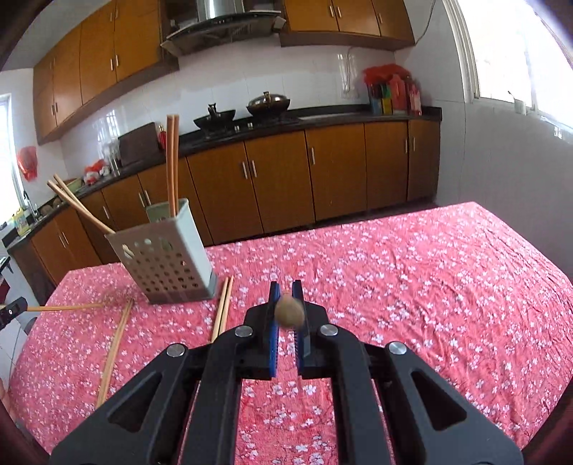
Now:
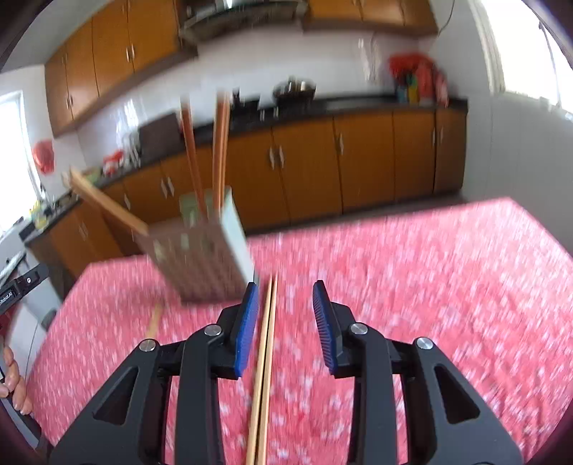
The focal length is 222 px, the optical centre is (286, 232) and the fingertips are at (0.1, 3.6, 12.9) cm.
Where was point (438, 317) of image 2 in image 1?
[386, 312]
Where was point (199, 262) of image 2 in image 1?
[161, 264]
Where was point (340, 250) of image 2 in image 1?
[293, 252]
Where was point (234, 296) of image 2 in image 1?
[193, 295]
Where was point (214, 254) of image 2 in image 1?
[173, 256]
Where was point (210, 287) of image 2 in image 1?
[172, 286]
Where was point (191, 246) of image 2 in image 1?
[154, 249]
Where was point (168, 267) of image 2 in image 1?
[135, 269]
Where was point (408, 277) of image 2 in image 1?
[357, 275]
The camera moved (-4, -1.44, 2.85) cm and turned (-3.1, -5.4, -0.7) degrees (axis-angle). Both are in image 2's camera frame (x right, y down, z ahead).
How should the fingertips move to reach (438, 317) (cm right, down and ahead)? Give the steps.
Same point in image 1: (386, 312)
Lens distortion: too large to triangulate
Depth by eye ≈ 21.0 cm
Right of the camera ≈ 18.8 cm
Down from the camera ≈ 10.5 cm
From the fingertips = (right, down, depth) - fingertips = (18.8, 10.5, 21.0) - (0.1, 3.6, 12.9) = (18.7, 6.9, 8.1) cm
If I closed now, would that point be between the fingertips? no
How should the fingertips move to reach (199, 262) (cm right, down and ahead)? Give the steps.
Same point in image 1: (161, 264)
Lens distortion: too large to triangulate
Depth by eye ≈ 25.5 cm
Right of the camera ≈ -10.6 cm
Down from the camera ≈ 3.7 cm
From the fingertips = (right, down, depth) - fingertips = (-10.6, 3.7, 25.5) - (0.1, 3.6, 12.9) = (-10.7, 0.1, 12.6) cm
If I closed now, would that point be between the fingertips? no
